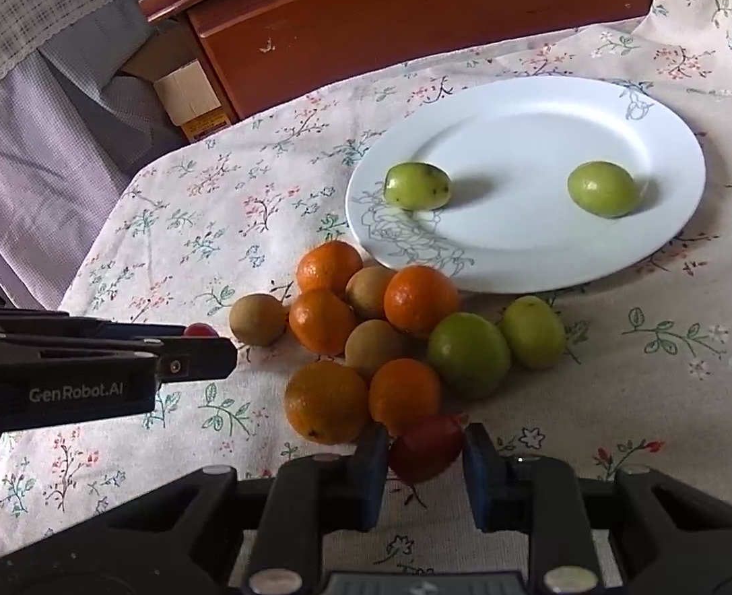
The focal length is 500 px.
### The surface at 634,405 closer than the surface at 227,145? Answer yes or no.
Yes

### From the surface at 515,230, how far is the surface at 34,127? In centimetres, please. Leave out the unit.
60.8

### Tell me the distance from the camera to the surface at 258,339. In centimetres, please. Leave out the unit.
24.6

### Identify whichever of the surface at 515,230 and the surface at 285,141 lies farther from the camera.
surface at 285,141

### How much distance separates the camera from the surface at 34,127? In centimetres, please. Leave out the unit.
51.8

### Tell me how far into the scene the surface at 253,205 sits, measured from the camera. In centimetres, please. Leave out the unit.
36.4

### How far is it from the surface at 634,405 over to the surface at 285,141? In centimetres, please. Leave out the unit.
34.4

